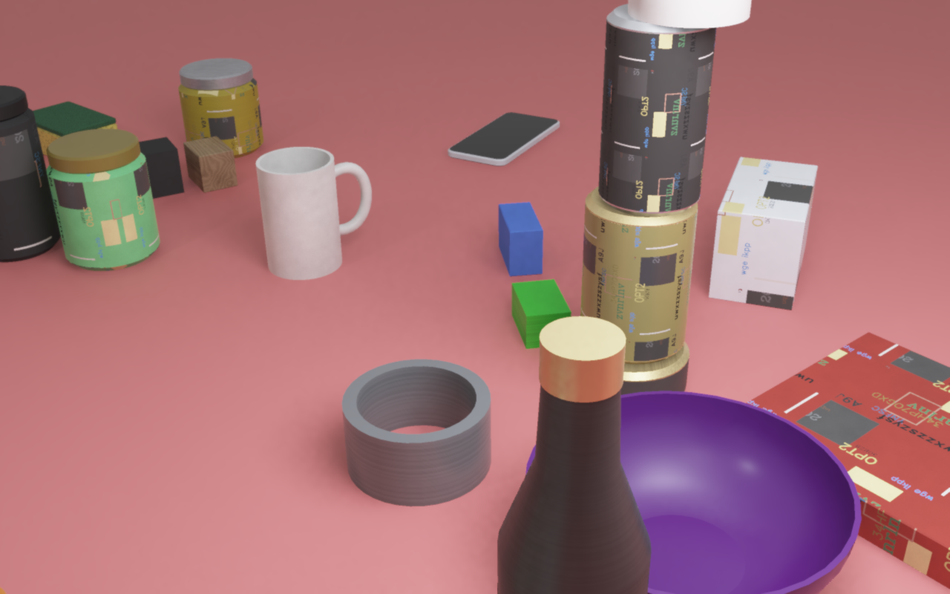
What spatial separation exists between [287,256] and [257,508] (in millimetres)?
306

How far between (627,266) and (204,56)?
3.457 feet

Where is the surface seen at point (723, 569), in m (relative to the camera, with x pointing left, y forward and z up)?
(-0.139, 0.582, -0.152)

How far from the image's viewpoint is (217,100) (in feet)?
3.695

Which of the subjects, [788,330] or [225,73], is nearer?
[788,330]

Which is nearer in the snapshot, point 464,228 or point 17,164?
point 17,164

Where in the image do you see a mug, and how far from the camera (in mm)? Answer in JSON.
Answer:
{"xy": [305, 210], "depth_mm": 876}

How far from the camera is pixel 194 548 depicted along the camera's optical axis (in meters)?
0.608

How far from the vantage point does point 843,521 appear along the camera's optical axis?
55.9 cm

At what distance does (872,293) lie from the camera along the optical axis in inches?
34.26

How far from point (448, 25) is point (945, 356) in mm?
1099

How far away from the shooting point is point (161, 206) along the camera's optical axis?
1052mm

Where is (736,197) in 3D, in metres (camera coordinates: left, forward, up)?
(-0.214, 0.850, 0.081)

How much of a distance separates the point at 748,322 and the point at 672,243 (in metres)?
0.194

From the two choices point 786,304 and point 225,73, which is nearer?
point 786,304

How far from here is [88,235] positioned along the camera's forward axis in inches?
35.49

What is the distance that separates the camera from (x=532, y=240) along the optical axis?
89.1 cm

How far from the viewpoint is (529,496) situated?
0.387 meters

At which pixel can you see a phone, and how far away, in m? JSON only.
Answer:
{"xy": [503, 139], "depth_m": 1.188}
